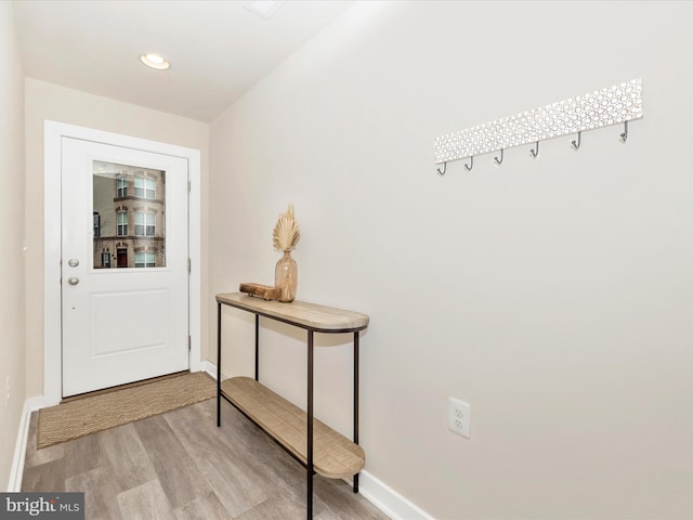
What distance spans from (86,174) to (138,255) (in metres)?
0.72

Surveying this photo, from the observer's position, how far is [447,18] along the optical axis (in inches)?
51.7

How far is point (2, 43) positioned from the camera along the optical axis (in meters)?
1.44

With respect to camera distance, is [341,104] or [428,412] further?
[341,104]

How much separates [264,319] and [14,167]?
5.28 feet

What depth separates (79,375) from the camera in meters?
2.71

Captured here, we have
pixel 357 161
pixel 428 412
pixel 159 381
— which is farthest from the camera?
pixel 159 381

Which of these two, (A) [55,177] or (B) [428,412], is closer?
(B) [428,412]

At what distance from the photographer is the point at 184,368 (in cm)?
320

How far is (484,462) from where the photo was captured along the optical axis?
1224 millimetres

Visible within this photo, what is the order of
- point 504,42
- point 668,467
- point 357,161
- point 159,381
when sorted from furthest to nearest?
point 159,381, point 357,161, point 504,42, point 668,467

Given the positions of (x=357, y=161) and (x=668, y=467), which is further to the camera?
(x=357, y=161)

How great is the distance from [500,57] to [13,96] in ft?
7.72

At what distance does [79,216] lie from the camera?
2676mm

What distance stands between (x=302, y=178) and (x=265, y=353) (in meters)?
1.23

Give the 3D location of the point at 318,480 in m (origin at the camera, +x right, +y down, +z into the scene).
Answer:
(-0.14, 1.12, 1.75)

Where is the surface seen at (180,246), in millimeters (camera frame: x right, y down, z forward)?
(-1517, -124, 3146)

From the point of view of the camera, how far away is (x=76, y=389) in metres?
2.70

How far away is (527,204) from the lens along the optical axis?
1.10 meters

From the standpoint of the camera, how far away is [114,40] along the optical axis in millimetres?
1991

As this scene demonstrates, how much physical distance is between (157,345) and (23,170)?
162 cm

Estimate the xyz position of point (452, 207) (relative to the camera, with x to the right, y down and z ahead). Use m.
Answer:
(0.40, -0.20, 1.31)

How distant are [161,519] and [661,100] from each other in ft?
7.50
